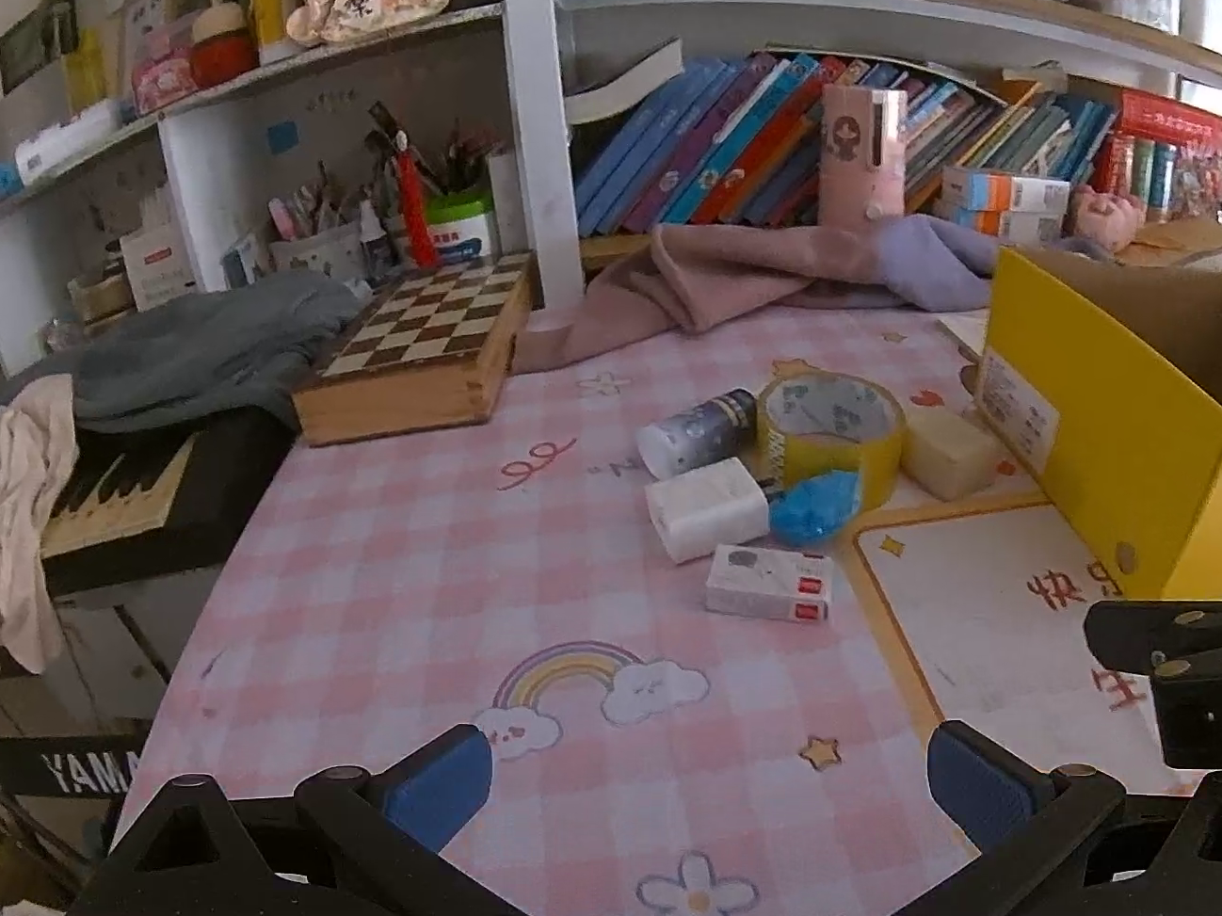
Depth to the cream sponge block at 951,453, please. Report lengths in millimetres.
372 millimetres.
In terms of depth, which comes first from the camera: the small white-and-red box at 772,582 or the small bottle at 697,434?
The small white-and-red box.
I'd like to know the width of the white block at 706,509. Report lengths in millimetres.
57 millimetres.
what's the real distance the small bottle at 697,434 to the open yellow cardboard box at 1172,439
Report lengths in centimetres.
25.3 centimetres.
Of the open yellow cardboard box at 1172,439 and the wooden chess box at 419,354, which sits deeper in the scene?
The wooden chess box.
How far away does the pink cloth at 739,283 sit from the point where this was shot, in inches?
22.6 inches.
